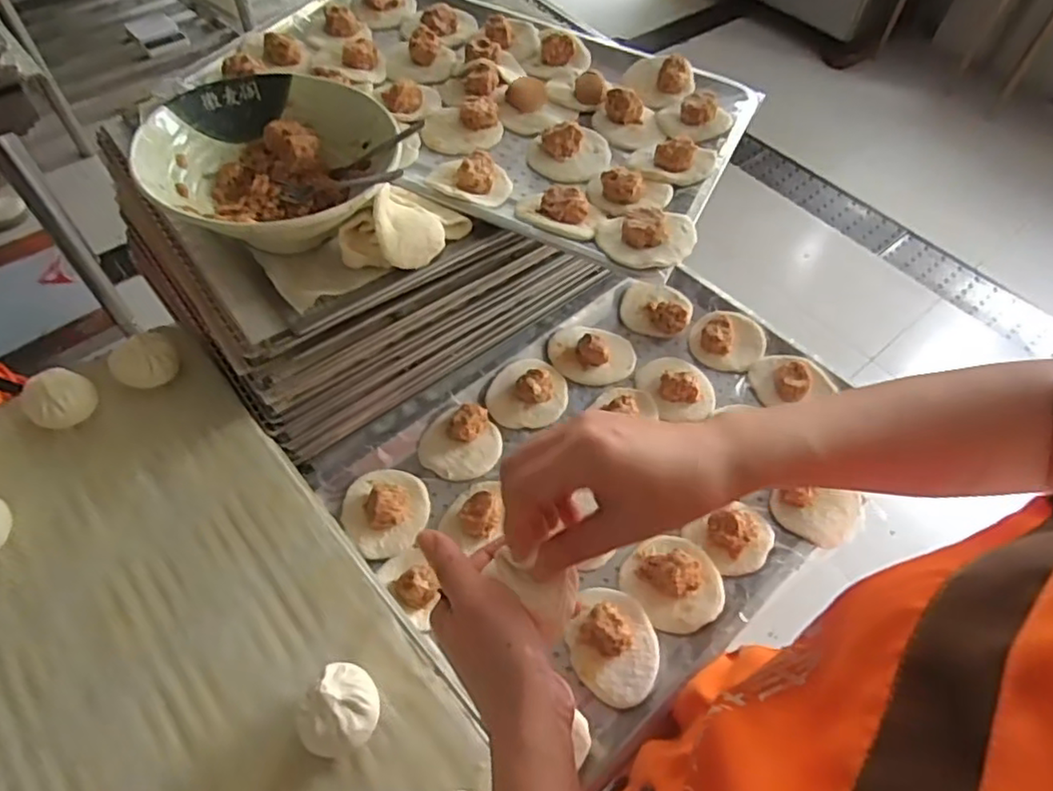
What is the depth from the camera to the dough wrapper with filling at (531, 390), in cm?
75.3
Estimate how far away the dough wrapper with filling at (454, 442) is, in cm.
70.7
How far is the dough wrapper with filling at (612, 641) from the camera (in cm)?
58.5
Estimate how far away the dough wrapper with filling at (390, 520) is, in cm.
65.4
